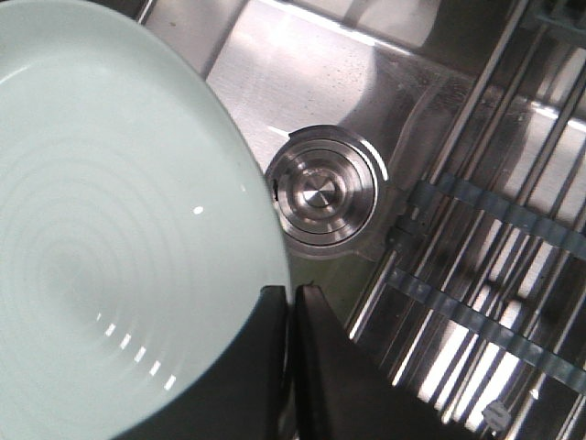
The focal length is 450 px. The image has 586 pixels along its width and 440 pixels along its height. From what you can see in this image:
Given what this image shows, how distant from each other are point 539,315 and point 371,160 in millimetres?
189

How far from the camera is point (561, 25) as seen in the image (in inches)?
11.49

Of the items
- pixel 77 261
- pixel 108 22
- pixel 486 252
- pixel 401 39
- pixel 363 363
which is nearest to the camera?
pixel 363 363

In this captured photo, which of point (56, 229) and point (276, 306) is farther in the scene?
point (56, 229)

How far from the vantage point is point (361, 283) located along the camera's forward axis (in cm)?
42.0

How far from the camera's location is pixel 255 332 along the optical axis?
0.090 meters

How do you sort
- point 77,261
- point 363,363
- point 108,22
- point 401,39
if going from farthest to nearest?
1. point 401,39
2. point 77,261
3. point 108,22
4. point 363,363

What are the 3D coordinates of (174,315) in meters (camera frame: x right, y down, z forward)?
(-0.038, 0.036, 0.146)

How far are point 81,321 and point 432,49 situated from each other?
376 mm

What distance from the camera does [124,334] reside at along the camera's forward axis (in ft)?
0.499

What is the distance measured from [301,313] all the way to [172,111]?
0.078 m

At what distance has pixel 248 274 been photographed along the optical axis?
138 millimetres

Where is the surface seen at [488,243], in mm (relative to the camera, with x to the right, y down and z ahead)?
(154, 32, 362)

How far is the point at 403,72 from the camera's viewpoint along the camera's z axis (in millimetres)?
431

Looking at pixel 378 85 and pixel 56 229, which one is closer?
pixel 56 229

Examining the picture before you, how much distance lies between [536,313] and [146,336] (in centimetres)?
31.0

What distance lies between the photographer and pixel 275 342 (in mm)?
88

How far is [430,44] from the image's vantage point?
1.375ft

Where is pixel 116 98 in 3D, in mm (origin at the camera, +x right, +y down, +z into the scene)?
(-57, -34, 148)

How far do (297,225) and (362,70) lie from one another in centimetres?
16.3

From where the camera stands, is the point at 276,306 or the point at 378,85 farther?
the point at 378,85

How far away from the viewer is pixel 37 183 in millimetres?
160

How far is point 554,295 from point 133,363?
1.047 feet
